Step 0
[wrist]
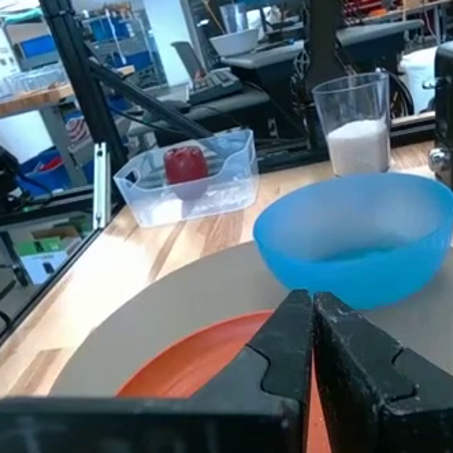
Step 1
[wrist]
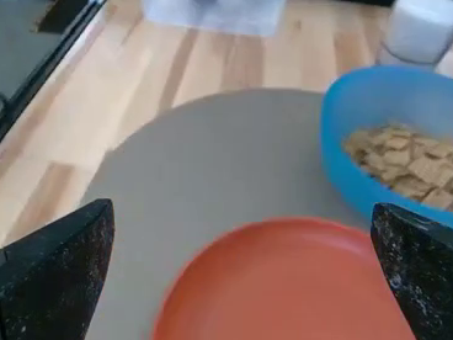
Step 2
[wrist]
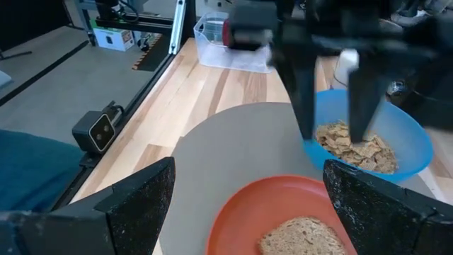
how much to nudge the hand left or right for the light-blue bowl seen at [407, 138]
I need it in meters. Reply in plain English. Something like 0.248 m right.
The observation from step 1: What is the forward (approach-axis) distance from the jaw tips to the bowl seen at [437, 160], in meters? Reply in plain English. Around 0.216 m to go.
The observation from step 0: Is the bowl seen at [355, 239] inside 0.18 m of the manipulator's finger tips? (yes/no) no
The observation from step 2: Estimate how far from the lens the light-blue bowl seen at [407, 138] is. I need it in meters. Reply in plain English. Its depth is about 0.333 m.
